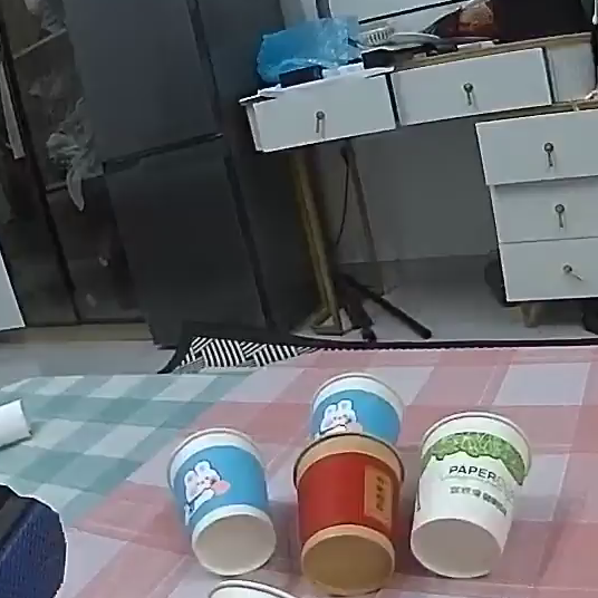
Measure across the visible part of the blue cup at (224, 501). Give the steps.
Actual span: about 5.9 cm
Edge pixels: (182, 515), (267, 487)
Span in pixels = sqrt((267 - 182)^2 + (515 - 487)^2) = 89 px
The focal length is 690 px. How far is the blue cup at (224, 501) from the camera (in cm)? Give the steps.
Depth = focal length * actual span / span in pixels = 690 * 5.9 / 89 = 45.7 cm
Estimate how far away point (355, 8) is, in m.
2.05
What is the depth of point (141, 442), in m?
0.85
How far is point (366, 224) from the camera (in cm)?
234.4
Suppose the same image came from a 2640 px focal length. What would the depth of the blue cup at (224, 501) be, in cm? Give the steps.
Depth = focal length * actual span / span in pixels = 2640 * 5.9 / 89 = 175.0 cm
